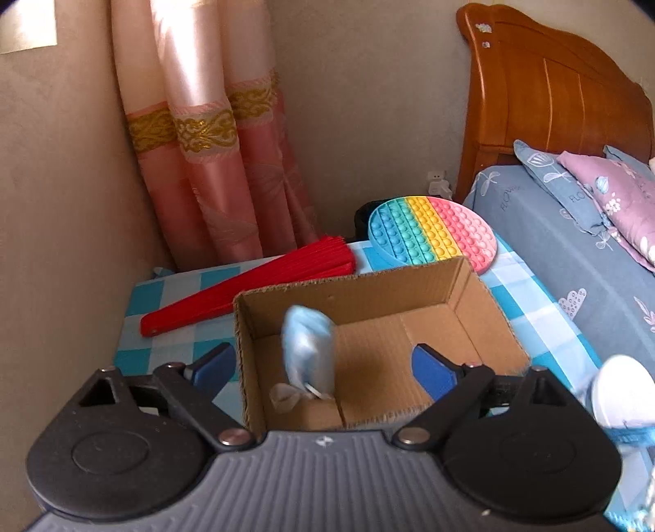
How much more distant from the viewpoint is the open cardboard box seen at (470, 295) than pixel (451, 369)? I need it in m.
0.179 m
How much is the distance from the open cardboard box seen at (470, 295) to pixel (205, 325)? I need it in m.
0.292 m
Which is further off, pixel (486, 183) or pixel (97, 154)?
Pixel (486, 183)
How far does the camera sit from pixel (205, 325)? I need it in m.
0.331 m
How far from the camera would you say pixel (389, 284) is? I need it in m.
0.290 m
Depth of pixel (100, 91) from the viewer? I need it in m.
0.281 m
how far between pixel (389, 284) and pixel (97, 154)
I need it in m.
0.396 m
